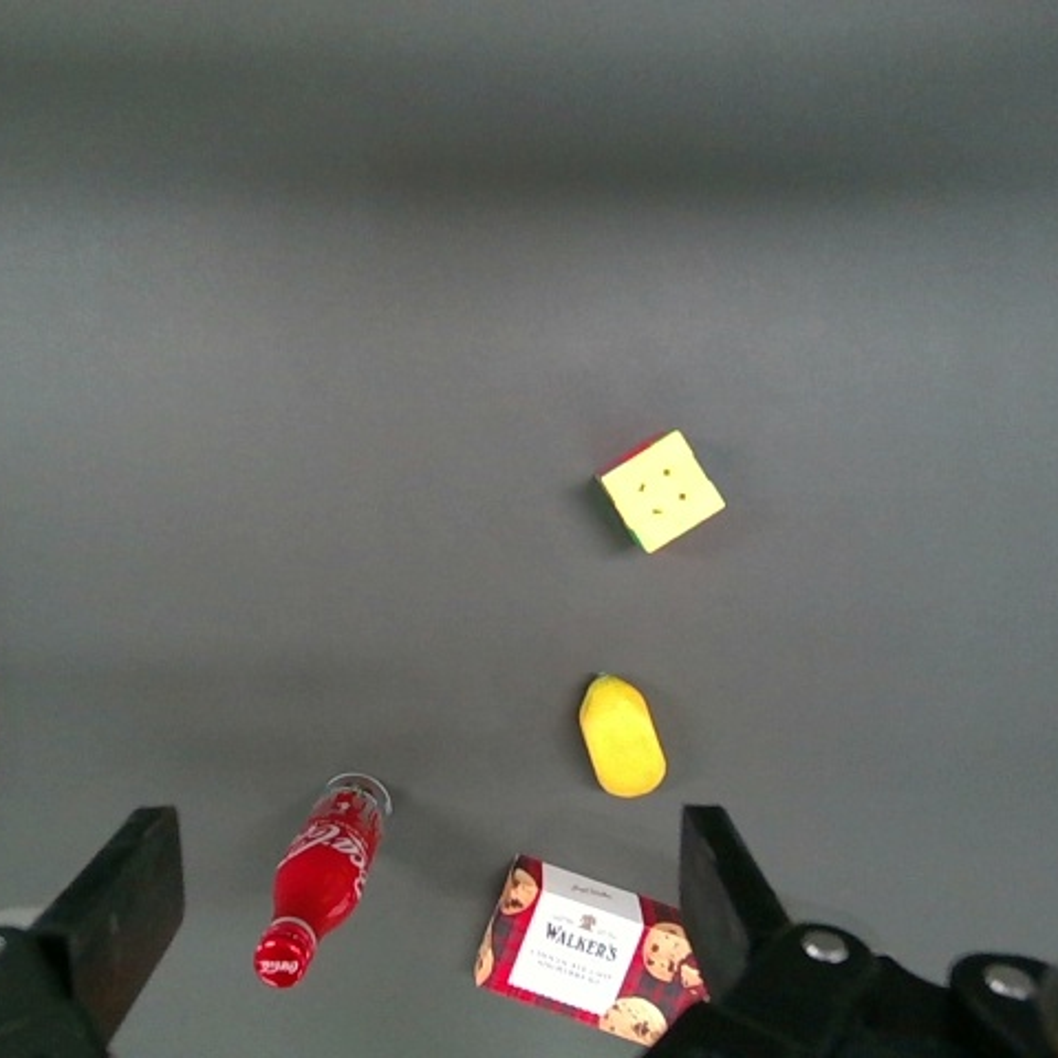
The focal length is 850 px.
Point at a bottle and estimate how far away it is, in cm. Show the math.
Location: (320, 876)
Opposite edges: (280, 861), (357, 900)
Size in the image = sqrt((357 - 280)^2 + (900 - 861)^2) = 86 px
Physical size: about 5.1 cm
Depth = focal length * physical size / size in the image = 850 * 5.1 / 86 = 50.4 cm
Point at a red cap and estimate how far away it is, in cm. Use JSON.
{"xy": [285, 946], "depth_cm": 43.8}
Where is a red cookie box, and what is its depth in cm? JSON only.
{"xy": [585, 948], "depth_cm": 57.7}
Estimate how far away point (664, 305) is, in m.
0.565
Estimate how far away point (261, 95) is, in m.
0.561
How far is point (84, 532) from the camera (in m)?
0.599
